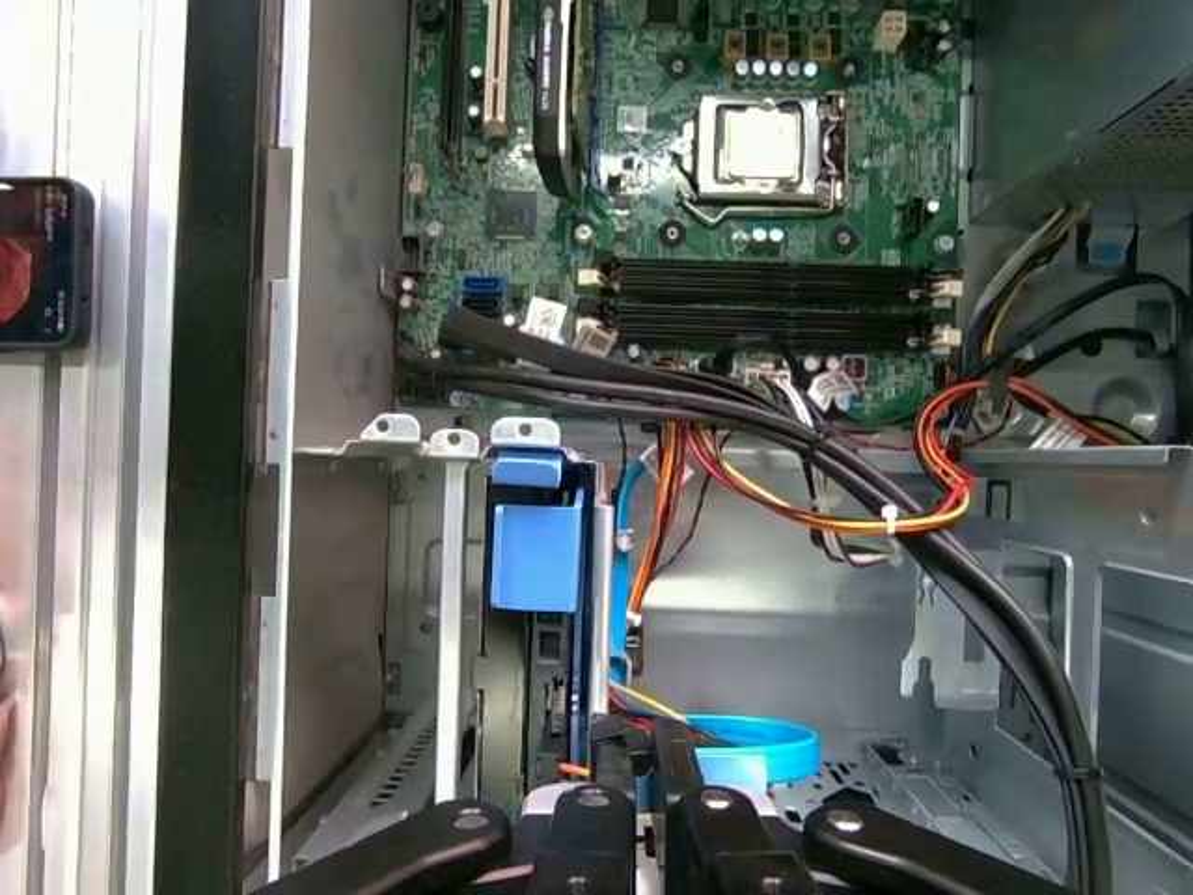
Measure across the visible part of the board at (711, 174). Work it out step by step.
Physical size ≈ 24.2 cm
Edge pixels: (407, 174), (959, 174)
Apparent size = 959 − 407 = 552 px
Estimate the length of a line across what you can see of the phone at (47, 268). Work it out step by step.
Physical size ≈ 7.9 cm
Edge pixels: (47, 178), (47, 349)
Apparent size = 349 − 178 = 171 px
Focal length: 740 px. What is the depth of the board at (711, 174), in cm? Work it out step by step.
Distance = focal length × physical size ÷ apparent size = 740 × 24.2 ÷ 552 = 32.4 cm
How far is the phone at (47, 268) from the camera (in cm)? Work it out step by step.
Distance = focal length × physical size ÷ apparent size = 740 × 7.9 ÷ 171 = 34.2 cm
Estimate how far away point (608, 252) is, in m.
0.30
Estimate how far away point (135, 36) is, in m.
0.35
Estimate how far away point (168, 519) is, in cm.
16.9
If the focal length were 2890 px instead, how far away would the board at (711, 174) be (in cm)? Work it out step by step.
Distance = focal length × physical size ÷ apparent size = 2890 × 24.2 ÷ 552 = 126.7 cm
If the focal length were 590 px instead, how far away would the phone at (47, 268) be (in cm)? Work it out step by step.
Distance = focal length × physical size ÷ apparent size = 590 × 7.9 ÷ 171 = 27.3 cm
